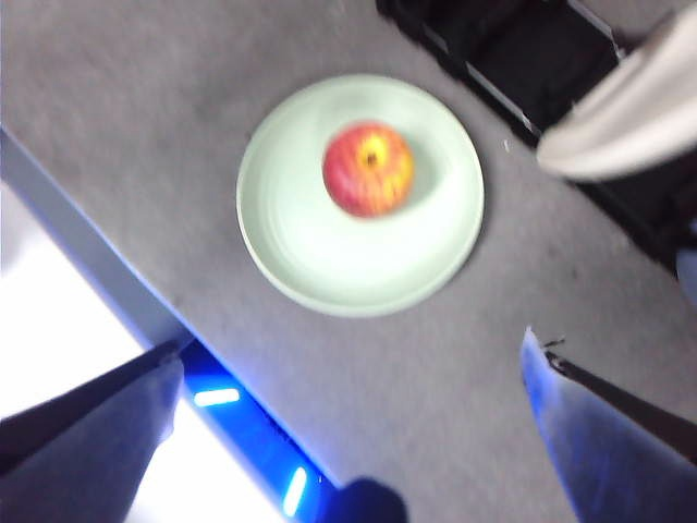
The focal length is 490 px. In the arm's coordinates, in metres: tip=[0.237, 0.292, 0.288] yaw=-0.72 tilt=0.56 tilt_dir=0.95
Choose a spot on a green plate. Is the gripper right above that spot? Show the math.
Green plate: pixel (334, 262)
Going straight down, the gripper lands at: (374, 353)
Error right in the picture: about -0.033 m
Error up in the picture: about 0.074 m
Picture right, in the arm's axes = (cos(yaw), sin(yaw)) = (cos(-0.72), sin(-0.72)) = (0.752, -0.659)
Picture up, in the arm's axes = (-sin(yaw), cos(yaw)) = (0.659, 0.752)
Move = error right * picture right + error up * picture up = -0.033 * (0.752, -0.659) + 0.074 * (0.659, 0.752) = (0.024, 0.077) m
Target = tip + move = (0.237, 0.292) + (0.024, 0.077) = (0.261, 0.369) m
Distance to move = sqrt(0.024^2 + 0.077^2) = 0.081 m
Lined up (within 0.02 m)? 0.081 >= 0.02, so no
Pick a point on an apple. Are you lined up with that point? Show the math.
Apple: pixel (368, 160)
Going straight down, the gripper lands at: (374, 353)
Error right in the picture: about -0.004 m
Error up in the picture: about 0.138 m
Picture right, in the arm's axes = (cos(yaw), sin(yaw)) = (cos(-0.72), sin(-0.72)) = (0.752, -0.659)
Picture up, in the arm's axes = (-sin(yaw), cos(yaw)) = (0.659, 0.752)
Move = error right * picture right + error up * picture up = -0.004 * (0.752, -0.659) + 0.138 * (0.659, 0.752) = (0.088, 0.106) m
Target = tip + move = (0.237, 0.292) + (0.088, 0.106) = (0.325, 0.398) m
Distance to move = sqrt(0.088^2 + 0.106^2) = 0.138 m
Lined up (within 0.02 m)? 0.138 >= 0.02, so no
